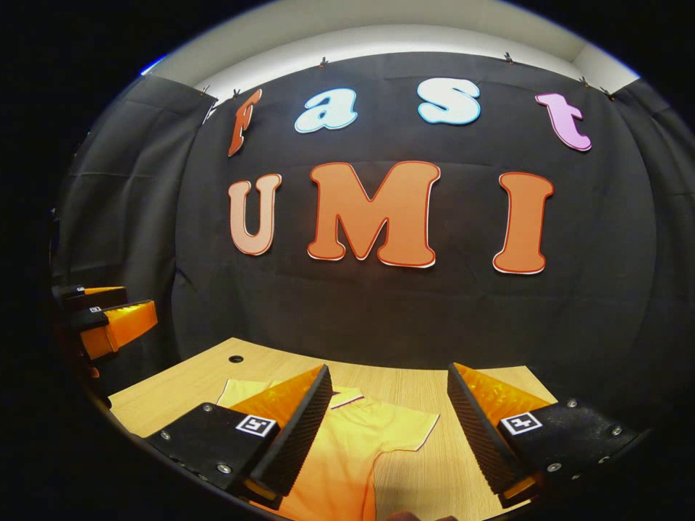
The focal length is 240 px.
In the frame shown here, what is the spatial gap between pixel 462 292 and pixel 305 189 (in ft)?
1.75

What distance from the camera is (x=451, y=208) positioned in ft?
1.68

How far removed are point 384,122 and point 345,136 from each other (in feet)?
0.38

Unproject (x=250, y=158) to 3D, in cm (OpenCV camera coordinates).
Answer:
(-35.0, -39.5, 68.2)

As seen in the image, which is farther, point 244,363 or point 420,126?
point 244,363

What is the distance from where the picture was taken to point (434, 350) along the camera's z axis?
0.60 m

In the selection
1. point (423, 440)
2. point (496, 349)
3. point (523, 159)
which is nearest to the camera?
point (423, 440)

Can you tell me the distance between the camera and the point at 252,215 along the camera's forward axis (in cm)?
70.3

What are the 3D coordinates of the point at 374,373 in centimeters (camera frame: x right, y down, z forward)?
(6.9, 37.8, 61.4)

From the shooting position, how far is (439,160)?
50.3cm

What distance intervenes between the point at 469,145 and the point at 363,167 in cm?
28.8

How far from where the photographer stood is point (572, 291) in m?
0.43

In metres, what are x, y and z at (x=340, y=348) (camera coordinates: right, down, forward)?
(-0.029, 0.309, 0.682)

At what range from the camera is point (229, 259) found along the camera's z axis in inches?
30.00

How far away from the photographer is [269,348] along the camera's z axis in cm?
74.1

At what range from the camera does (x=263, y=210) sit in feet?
2.23

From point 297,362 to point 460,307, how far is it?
0.52m

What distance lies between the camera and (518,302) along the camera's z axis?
496 millimetres

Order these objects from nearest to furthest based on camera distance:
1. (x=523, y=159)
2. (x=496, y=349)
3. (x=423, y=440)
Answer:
(x=423, y=440)
(x=523, y=159)
(x=496, y=349)

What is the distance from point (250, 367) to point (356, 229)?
0.55 m

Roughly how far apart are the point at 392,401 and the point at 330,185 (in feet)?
2.12

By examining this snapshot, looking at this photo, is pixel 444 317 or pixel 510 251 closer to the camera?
pixel 510 251
